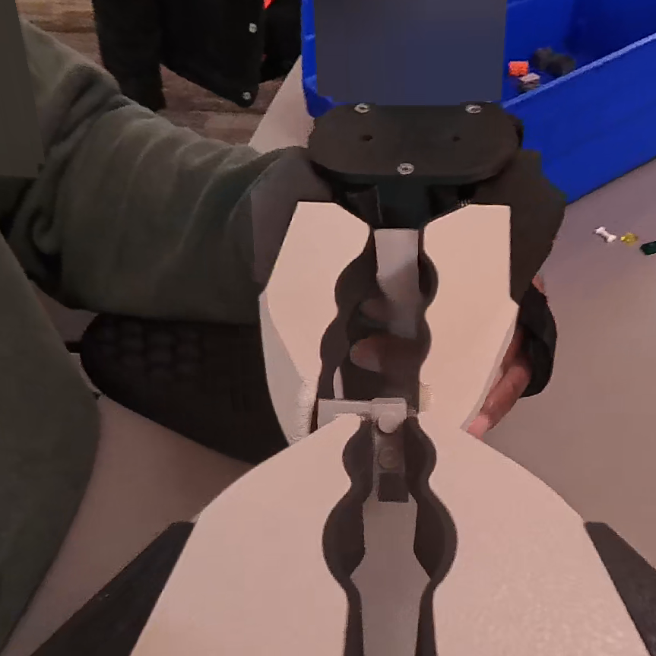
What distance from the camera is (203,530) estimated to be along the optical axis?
0.091 meters

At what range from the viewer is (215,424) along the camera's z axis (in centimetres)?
33.3

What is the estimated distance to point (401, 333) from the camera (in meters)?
0.235

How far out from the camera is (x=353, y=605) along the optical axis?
0.075m

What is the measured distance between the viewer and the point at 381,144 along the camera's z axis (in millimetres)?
226
